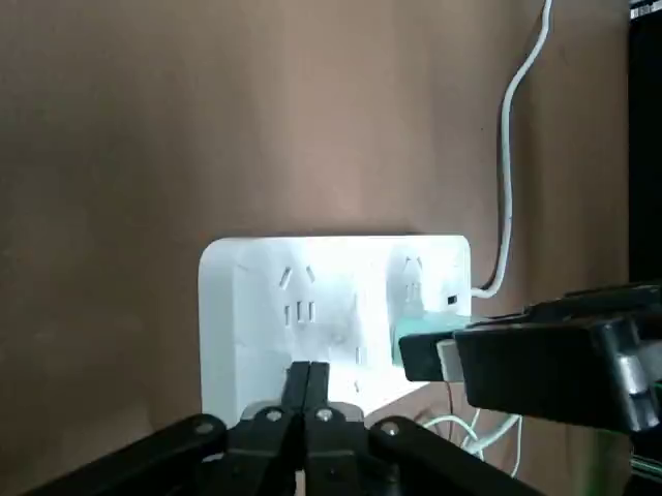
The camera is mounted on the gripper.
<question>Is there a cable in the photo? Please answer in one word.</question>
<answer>Yes</answer>
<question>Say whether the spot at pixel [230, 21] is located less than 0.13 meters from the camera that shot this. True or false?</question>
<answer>False.</answer>
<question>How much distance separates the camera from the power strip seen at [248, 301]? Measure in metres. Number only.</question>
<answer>0.145</answer>
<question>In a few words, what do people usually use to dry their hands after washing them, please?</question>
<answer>A towel</answer>
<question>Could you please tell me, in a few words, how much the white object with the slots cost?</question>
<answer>I can't tell from the photo.</answer>
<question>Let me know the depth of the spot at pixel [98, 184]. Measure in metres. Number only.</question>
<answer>0.133</answer>
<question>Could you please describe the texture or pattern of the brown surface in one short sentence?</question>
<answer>The brown surface looks mostly plain, without a bold pattern.</answer>
